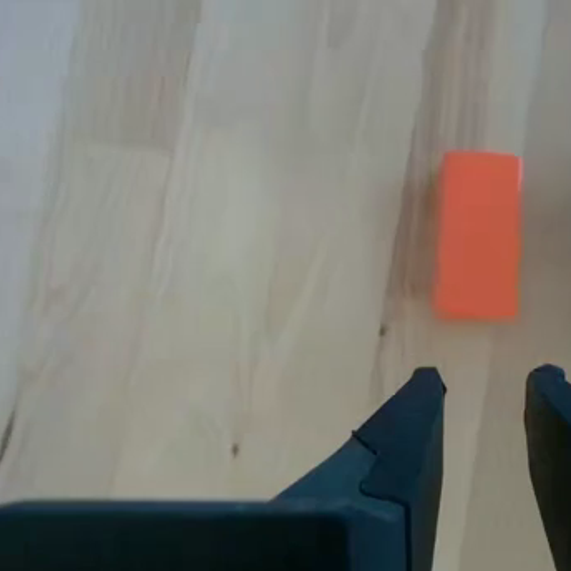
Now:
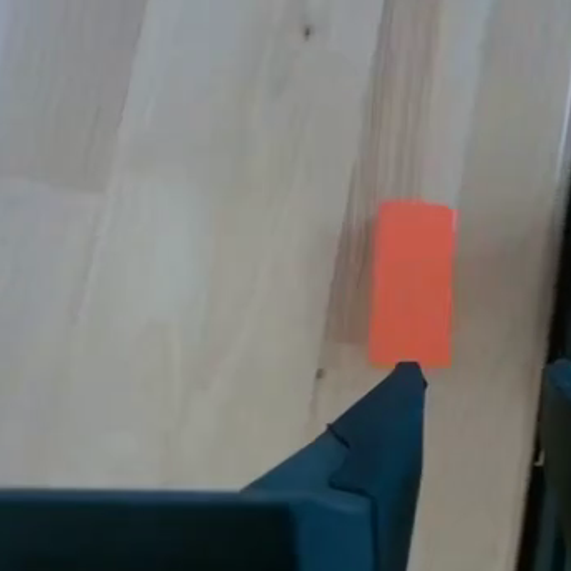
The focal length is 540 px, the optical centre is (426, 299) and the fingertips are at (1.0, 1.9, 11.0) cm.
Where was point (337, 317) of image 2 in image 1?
[400, 272]
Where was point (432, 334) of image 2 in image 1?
[498, 287]
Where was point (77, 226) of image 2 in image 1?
[148, 188]
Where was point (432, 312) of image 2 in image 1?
[499, 264]
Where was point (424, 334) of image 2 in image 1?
[490, 287]
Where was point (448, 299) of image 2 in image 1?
[516, 250]
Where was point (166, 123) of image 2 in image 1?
[232, 81]
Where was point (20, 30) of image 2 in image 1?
out of view
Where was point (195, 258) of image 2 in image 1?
[260, 216]
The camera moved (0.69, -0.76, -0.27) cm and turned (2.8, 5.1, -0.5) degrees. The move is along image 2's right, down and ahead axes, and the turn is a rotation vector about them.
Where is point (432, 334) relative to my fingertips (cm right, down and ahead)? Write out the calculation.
Same point in image 1: (498, 287)
Lens distortion: small
Corrected for the turn = (498, 287) rotated by (-2.8, -5.1, 0.5) degrees = (450, 314)
Parallax in y = 314 - 334 = -20 px
Pixels from centre = 314 - 299 = 15 px
Depth = (focal length * move down - pixels from centre * move ahead) / parallax = (540 * (-0.76) - 15 * (-0.27)) / (-20) = (-410.4 - (-4.05)) / (-20) = -406.35 / (-20) = 20.3 cm
Right of the camera = (x - centre x) * depth / focal length = (432 - 426) * 20.3 / 540 = 0.2 cm
Down from the camera = (y - centre y) * depth / focal length = (334 - 299) * 20.3 / 540 = 1.3 cm
Offset = (right, down, depth) - fingertips = (0.2, 1.3, 20.3) - (1.0, 1.9, 11.0) = (-0.8, -0.6, 9.3) cm
If I closed now, would that point be between the fingertips? no
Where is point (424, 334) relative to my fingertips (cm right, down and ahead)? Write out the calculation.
Same point in image 1: (490, 287)
Lens distortion: small
Corrected for the turn = (490, 287) rotated by (-2.8, -5.1, 0.5) degrees = (442, 314)
Parallax in y = 314 - 334 = -20 px
Pixels from centre = 314 - 299 = 15 px
Depth = (focal length * move down - pixels from centre * move ahead) / parallax = (540 * (-0.76) - 15 * (-0.27)) / (-20) = (-410.4 - (-4.05)) / (-20) = -406.35 / (-20) = 20.3 cm
Right of the camera = (x - centre x) * depth / focal length = (424 - 426) * 20.3 / 540 = -0.1 cm
Down from the camera = (y - centre y) * depth / focal length = (334 - 299) * 20.3 / 540 = 1.3 cm
Offset = (right, down, depth) - fingertips = (-0.1, 1.3, 20.3) - (1.0, 1.9, 11.0) = (-1.1, -0.6, 9.3) cm
If I closed now, would that point be between the fingertips? no
